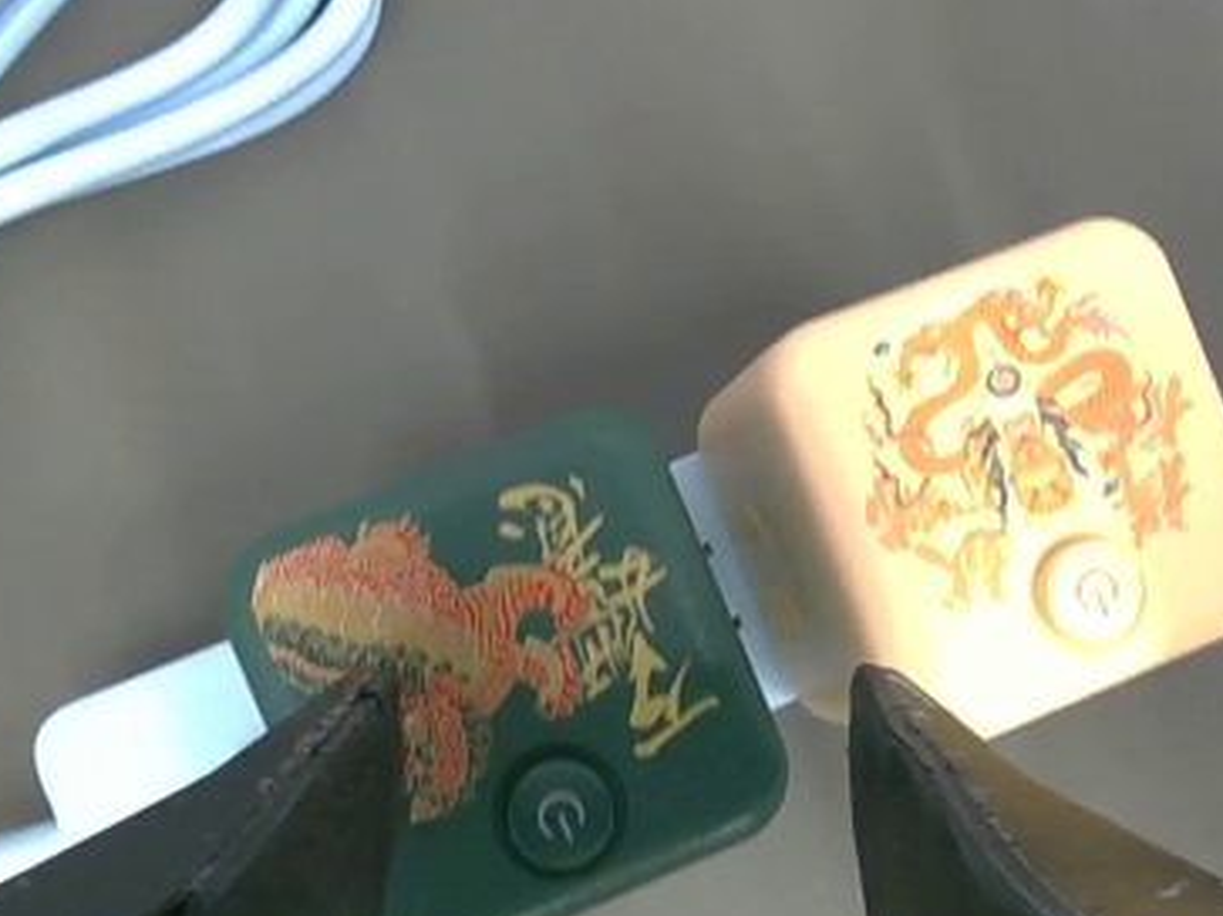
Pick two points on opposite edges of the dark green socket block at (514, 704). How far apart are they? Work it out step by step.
True size ≈ 5.3 cm
Opposite edges: (416, 478), (599, 898)
Size in pixels = sqrt((599 - 416)^2 + (898 - 478)^2) = 458 px
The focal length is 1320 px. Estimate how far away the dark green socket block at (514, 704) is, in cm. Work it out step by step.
Distance from the camera = focal length * true size / size in pixels = 1320 * 5.3 / 458 = 15.3 cm
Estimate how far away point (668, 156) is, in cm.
24.8
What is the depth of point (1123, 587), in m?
0.160
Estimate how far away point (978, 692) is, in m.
0.160
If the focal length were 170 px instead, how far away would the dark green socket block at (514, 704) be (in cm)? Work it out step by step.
Distance from the camera = focal length * true size / size in pixels = 170 * 5.3 / 458 = 2.0 cm
